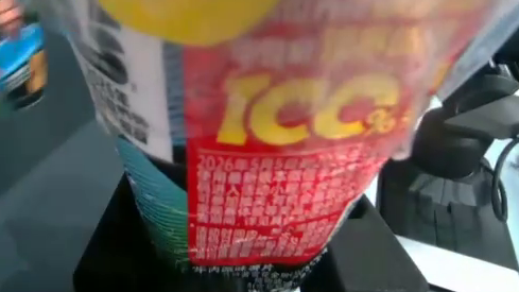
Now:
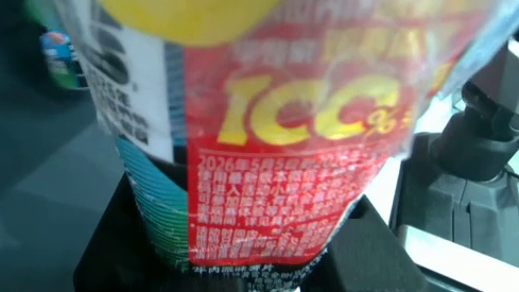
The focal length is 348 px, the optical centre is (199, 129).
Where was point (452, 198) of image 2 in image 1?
[432, 198]
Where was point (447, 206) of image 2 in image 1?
[428, 208]
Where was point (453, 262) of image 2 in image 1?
[438, 266]
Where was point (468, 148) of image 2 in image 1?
[443, 147]
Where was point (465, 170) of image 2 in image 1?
[443, 169]
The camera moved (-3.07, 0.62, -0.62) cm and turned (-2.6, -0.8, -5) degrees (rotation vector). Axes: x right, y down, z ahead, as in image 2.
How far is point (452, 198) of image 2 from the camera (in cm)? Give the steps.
Match in image 1: (432, 198)
Lens distortion: small
Corrected for the turn = (432, 198) rotated by (2.6, 0.8, 5) degrees = (431, 202)
Parallax in x = 431 − 452 = -21 px
Pixels from centre = 431 − 199 = 232 px
Depth = (focal length × move right − pixels from centre × move ahead) ÷ parallax = (348 × (-3.07) − 232 × (-0.62)) ÷ (-21) = (-1068.36 − (-143.84)) ÷ (-21) = -924.52 ÷ (-21) = 44.0 cm
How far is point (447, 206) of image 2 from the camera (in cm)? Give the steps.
Match in image 1: (428, 208)
Lens distortion: small
Corrected for the turn = (428, 208) rotated by (2.6, 0.8, 5) degrees = (425, 212)
Parallax in x = 425 − 447 = -22 px
Pixels from centre = 425 − 199 = 226 px
Depth = (focal length × move right − pixels from centre × move ahead) ÷ parallax = (348 × (-3.07) − 226 × (-0.62)) ÷ (-22) = (-1068.36 − (-140.12)) ÷ (-22) = -928.24 ÷ (-22) = 42.2 cm
